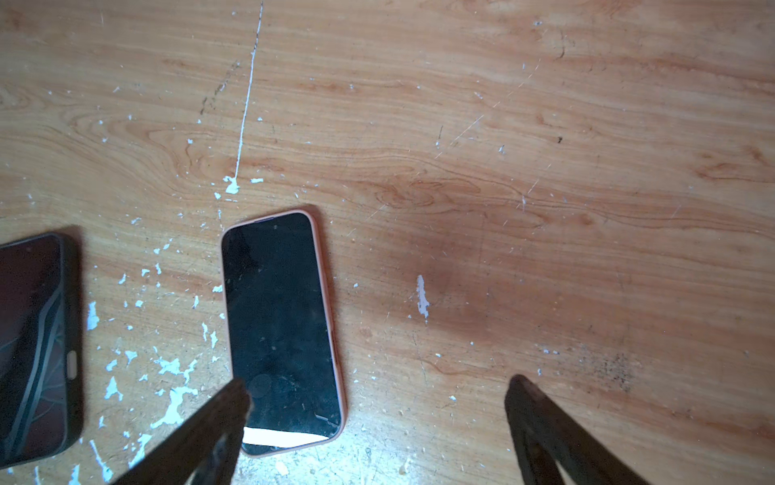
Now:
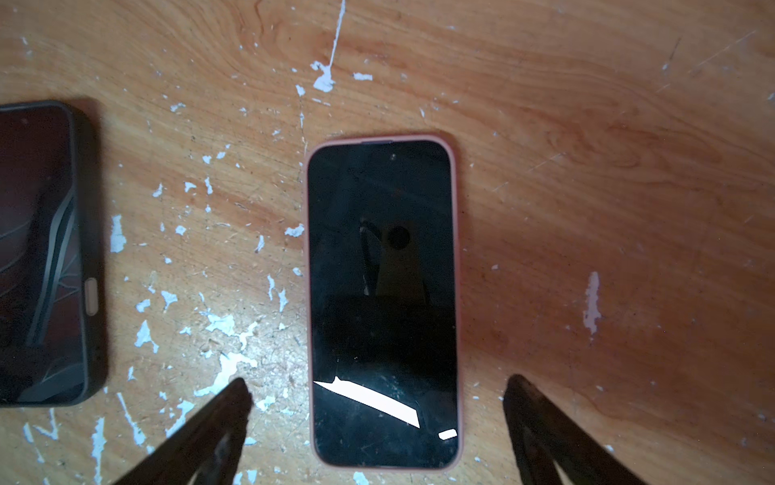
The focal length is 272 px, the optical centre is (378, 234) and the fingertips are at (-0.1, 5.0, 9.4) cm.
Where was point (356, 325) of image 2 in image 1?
[261, 344]
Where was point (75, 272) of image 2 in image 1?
[60, 349]
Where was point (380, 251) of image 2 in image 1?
[273, 290]
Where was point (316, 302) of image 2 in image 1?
[233, 335]
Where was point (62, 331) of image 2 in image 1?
[47, 410]
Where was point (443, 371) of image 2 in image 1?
[325, 363]
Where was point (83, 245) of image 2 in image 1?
[67, 327]
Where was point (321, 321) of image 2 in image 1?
[238, 347]
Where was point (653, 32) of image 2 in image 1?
[426, 125]
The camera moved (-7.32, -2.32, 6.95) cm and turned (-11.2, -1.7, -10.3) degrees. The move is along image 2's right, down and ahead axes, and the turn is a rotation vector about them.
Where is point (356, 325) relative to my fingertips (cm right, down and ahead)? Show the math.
Same point in image 1: (261, 344)
Lens distortion: small
Corrected for the turn = (261, 344) rotated by (11.2, 1.7, 10.3) degrees = (264, 265)
Shift in x = 264 - 356 = -92 px
Pixels from centre = 264 - 378 = -114 px
Depth = (focal length · move right - pixels from centre · move ahead) / shift = (272 · (-7.32) - (-114) · 6.95) / (-92) = (-1991.04 - (-792.3)) / (-92) = -1198.74 / (-92) = 13.0 cm
Right of the camera ≈ -1.1 cm
Down from the camera ≈ 4.0 cm
From the fingertips = (right, down, depth) - fingertips = (-1.1, 4.0, 13.0) - (-0.1, 5.0, 9.4) = (-1.0, -1.0, 3.6) cm
Would the fingertips close on that exact spot? no
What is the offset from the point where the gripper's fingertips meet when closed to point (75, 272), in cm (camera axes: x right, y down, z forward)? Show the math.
Same point in image 1: (60, 349)
Lens distortion: small, but non-square pixels can throw off triangulation
Depth ≈ 14.3 cm
Right of the camera = (x - centre x) · depth / focal length = (75 - 378) · 14.3 / 272 = -15.9 cm
Down from the camera = (y - centre y) · depth / focal length = (272 - 234) · 14.3 / 272 = 2.0 cm
From the fingertips = (right, down, depth) - fingertips = (-15.9, 2.0, 14.3) - (-0.1, 5.0, 9.4) = (-15.8, -3.0, 4.9) cm
Would the fingertips close on that exact spot? no
